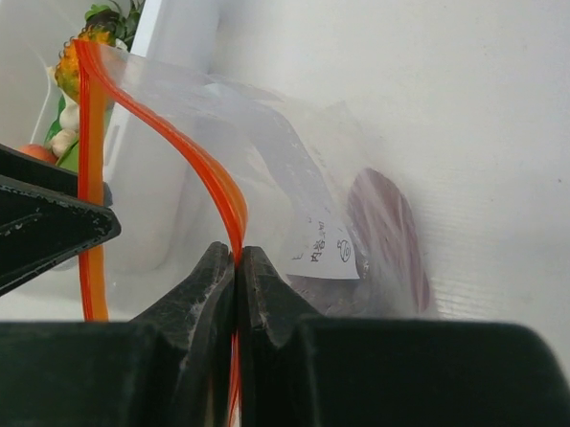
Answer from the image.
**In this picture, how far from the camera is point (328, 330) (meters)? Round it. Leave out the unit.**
0.04

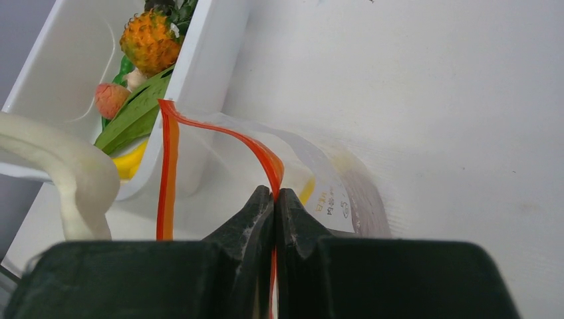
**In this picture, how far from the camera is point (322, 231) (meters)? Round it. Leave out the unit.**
0.09

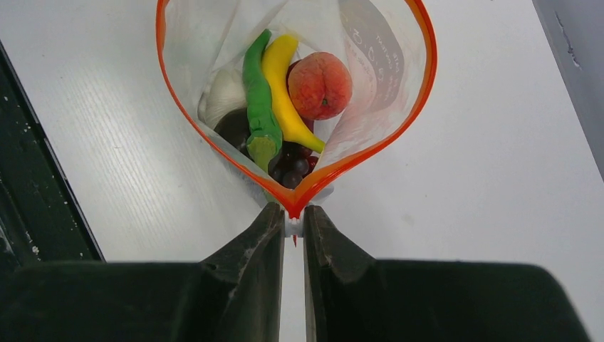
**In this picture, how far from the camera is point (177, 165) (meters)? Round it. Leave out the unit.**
0.35

